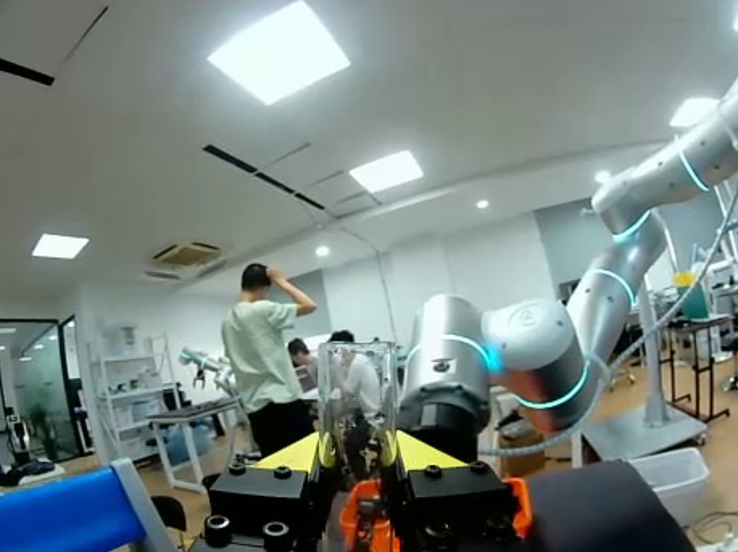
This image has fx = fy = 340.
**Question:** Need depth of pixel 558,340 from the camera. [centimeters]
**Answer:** 31.8

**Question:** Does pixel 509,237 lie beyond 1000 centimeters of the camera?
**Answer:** no

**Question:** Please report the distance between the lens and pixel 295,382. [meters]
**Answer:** 1.744

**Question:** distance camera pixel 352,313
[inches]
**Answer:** 227.1

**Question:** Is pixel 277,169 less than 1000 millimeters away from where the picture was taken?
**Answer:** no

